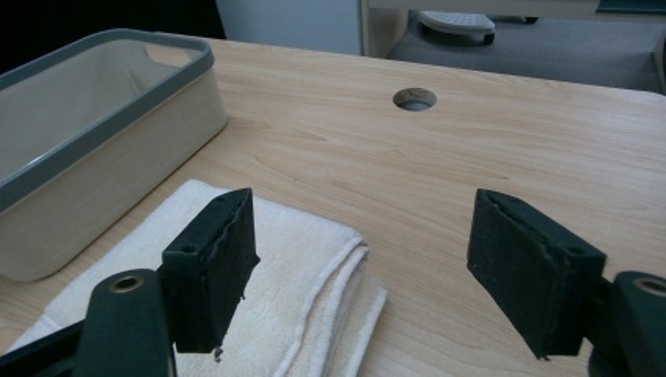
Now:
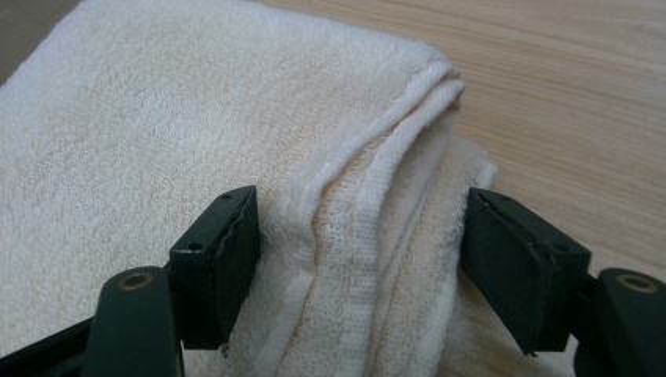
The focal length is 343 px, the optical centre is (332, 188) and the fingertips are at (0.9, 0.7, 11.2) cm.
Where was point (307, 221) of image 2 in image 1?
[304, 314]
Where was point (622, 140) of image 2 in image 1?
[453, 279]
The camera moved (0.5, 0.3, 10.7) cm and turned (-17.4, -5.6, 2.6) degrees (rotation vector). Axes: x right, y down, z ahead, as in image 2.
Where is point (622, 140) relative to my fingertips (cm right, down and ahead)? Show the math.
Same point in image 1: (453, 279)
Lens distortion: small
Without the rotation = (453, 279) rotated by (17.4, 5.6, -2.6) degrees = (490, 168)
Parallax in x = 490 − 622 = -132 px
Pixels from centre = 490 − 332 = 158 px
Depth = (focal length × move right − pixels from centre × move ahead) ÷ parallax = (343 × 0.5 − 158 × 10.7) ÷ (-132) = (171.5 − 1690.6) ÷ (-132) = -1519.1 ÷ (-132) = 11.5 cm
Right of the camera ≈ 9.9 cm
Down from the camera ≈ -1.6 cm
From the fingertips = (right, down, depth) − fingertips = (9.9, -1.6, 11.5) − (0.9, 0.7, 11.2) = (9.0, -2.3, 0.3) cm
Would the fingertips close on that exact spot? no
